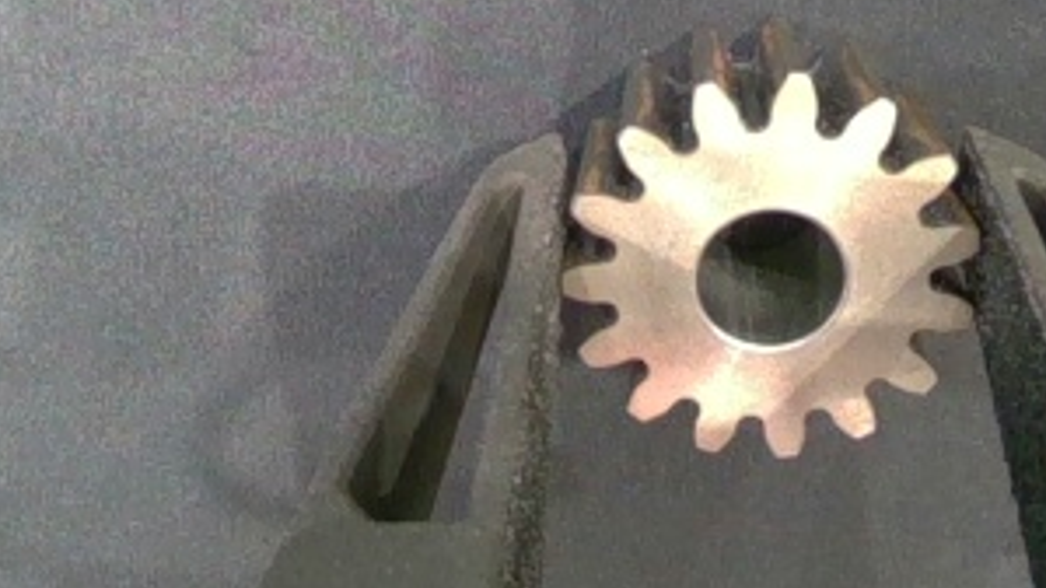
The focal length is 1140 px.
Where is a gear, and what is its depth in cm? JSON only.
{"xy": [813, 299], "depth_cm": 12.0}
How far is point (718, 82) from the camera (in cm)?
11.1
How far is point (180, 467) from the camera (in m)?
0.151
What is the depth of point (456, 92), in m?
0.130
